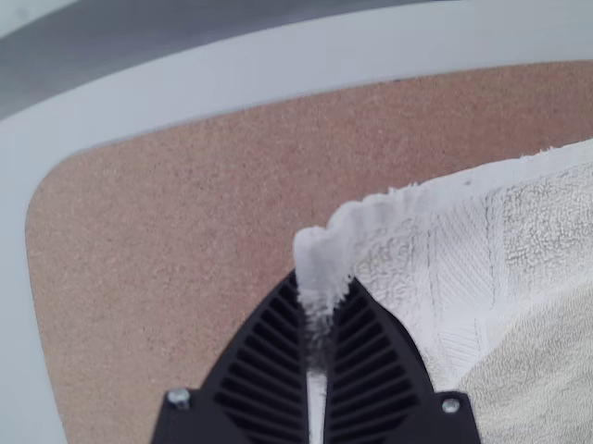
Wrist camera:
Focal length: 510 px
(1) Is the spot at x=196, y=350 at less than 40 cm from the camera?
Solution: yes
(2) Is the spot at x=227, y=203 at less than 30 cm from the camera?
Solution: yes
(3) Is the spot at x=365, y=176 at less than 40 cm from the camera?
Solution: yes
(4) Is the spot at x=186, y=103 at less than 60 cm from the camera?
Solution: yes
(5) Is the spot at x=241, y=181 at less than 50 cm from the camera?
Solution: yes
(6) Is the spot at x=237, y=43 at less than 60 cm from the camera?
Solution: yes
